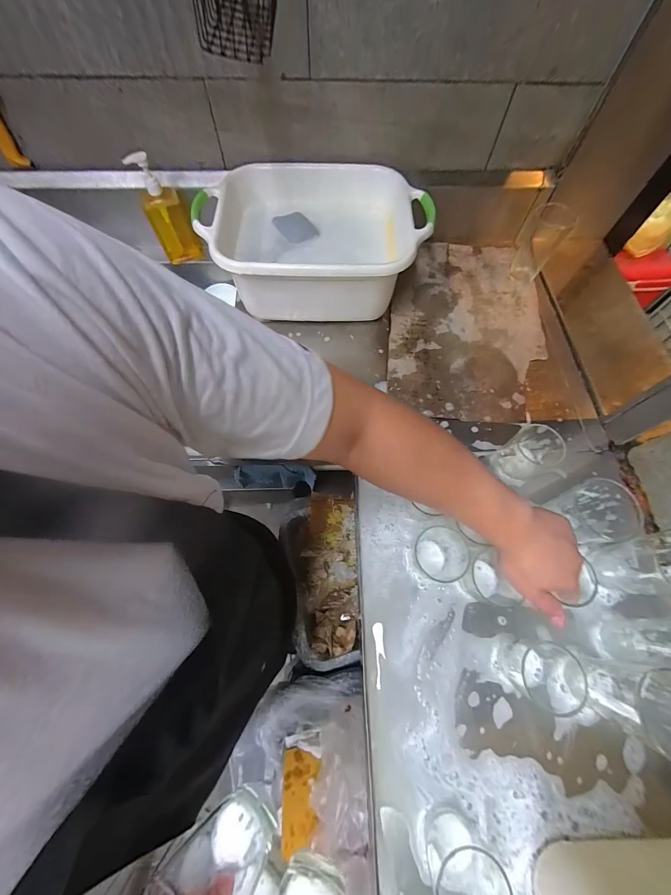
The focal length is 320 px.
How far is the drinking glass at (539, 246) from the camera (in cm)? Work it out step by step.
Endpoints: (565, 204), (510, 275)
True size: about 21.1 cm
Size in pixels = sqrt((565 - 510)^2 + (275 - 204)^2) = 90 px
Depth = focal length * true size / size in pixels = 320 * 21.1 / 90 = 75.0 cm
